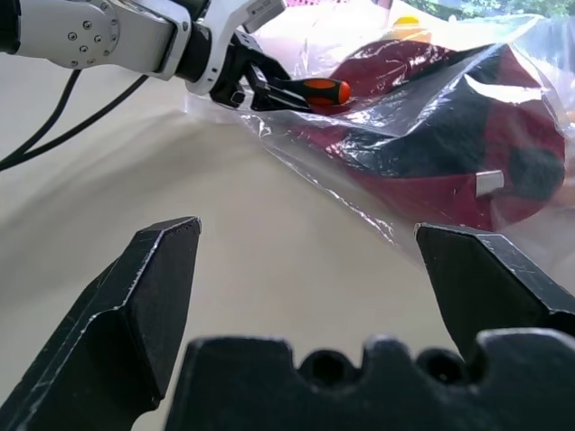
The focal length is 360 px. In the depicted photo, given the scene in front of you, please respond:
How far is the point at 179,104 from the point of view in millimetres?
393

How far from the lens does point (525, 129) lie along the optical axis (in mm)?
229

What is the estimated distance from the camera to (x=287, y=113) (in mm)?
296

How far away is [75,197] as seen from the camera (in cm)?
28.4

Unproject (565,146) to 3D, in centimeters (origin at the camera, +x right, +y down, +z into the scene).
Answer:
(19.6, -4.9, 25.3)

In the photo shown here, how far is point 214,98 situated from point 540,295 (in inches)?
12.26

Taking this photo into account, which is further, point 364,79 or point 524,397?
point 364,79

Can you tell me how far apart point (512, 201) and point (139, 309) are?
9.49 inches

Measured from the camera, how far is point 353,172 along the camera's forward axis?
0.831ft

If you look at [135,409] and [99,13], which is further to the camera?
[99,13]

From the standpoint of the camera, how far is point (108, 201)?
28.1cm

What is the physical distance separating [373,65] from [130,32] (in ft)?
0.635

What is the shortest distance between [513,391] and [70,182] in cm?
33.3

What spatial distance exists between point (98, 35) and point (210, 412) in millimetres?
277

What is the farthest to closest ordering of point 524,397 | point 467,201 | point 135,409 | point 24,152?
point 24,152, point 467,201, point 135,409, point 524,397

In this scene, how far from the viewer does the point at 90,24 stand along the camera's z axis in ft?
0.773

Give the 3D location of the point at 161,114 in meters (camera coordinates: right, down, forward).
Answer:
(-0.134, -0.107, 0.377)

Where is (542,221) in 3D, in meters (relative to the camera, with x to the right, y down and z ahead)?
(0.171, 0.004, 0.240)

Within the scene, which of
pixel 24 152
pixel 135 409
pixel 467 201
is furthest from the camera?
pixel 24 152

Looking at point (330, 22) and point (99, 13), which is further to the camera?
point (330, 22)

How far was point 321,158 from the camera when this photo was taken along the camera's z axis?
0.282 metres

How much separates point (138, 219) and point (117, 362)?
0.224 m

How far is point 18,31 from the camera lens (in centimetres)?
21.4
